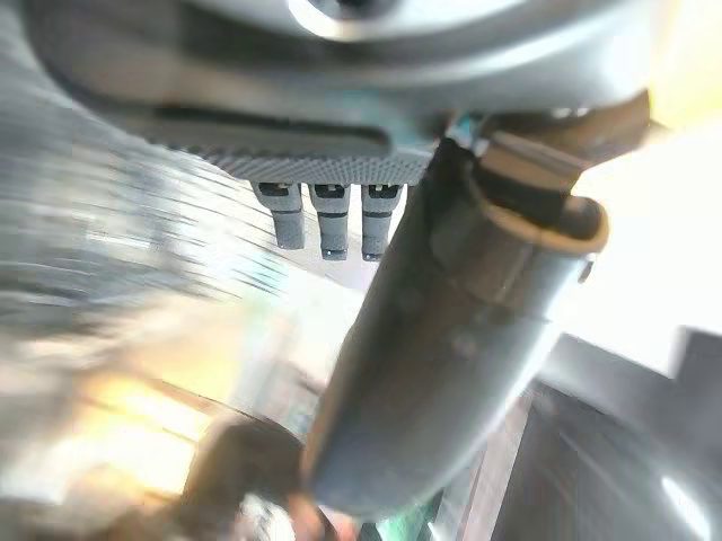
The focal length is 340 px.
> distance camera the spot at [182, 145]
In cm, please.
6.3 cm
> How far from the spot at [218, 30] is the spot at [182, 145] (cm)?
2.8 cm
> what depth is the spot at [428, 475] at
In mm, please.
79 mm
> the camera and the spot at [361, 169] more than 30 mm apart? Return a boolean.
true
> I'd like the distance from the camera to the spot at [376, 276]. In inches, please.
2.8 in
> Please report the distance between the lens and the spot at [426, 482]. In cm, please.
8.1 cm
